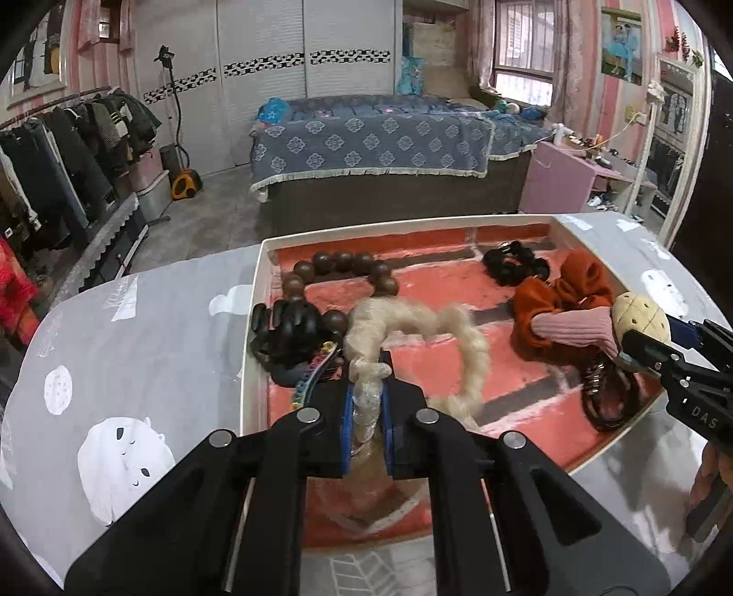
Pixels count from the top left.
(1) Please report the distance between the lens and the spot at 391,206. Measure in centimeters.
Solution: Approximately 154.3 cm.
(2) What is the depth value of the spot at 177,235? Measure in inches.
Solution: I'd estimate 70.9 in.
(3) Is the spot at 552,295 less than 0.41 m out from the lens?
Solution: yes
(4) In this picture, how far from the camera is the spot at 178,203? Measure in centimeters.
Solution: 225.2 cm.
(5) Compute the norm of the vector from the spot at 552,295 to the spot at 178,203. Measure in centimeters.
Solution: Estimated: 300.2 cm.
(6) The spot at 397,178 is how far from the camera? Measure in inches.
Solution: The spot at 397,178 sits about 55.7 in away.
